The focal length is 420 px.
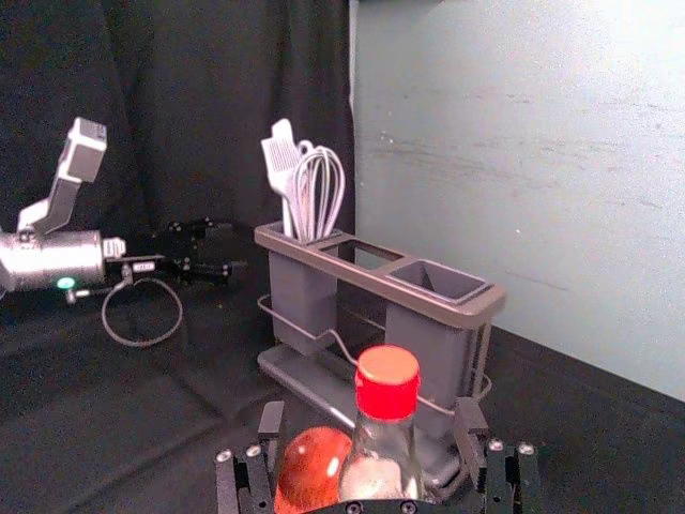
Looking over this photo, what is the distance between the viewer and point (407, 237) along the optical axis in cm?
100.1

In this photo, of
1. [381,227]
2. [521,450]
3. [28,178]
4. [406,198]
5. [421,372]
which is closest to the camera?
[521,450]

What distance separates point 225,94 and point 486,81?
1.704 ft

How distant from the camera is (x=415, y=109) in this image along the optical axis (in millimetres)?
893

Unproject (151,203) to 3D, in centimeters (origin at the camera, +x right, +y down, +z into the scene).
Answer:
(-39.8, -11.3, 87.8)

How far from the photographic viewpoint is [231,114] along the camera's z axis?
2.939 feet

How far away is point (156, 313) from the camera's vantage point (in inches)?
21.79

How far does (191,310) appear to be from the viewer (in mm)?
564

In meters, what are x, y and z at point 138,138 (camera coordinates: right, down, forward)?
(-0.396, -0.233, 0.817)

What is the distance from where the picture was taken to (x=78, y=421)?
39.0cm

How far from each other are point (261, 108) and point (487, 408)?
2.496 ft

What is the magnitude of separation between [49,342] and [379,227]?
732mm

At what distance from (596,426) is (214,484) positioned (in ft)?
1.15

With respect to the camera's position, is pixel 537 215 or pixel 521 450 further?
pixel 537 215

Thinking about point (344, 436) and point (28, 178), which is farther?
point (28, 178)

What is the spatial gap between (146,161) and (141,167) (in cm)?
1.5

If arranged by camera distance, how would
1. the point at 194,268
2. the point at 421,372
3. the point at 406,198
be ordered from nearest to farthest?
the point at 421,372 < the point at 194,268 < the point at 406,198

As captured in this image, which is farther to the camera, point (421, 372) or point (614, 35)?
point (614, 35)

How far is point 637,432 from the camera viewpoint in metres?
0.39

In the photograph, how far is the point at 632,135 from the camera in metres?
0.64

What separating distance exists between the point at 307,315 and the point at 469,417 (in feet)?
0.87

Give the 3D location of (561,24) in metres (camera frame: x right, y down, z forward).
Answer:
(0.352, -0.374, 0.668)

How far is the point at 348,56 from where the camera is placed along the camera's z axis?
0.94 meters
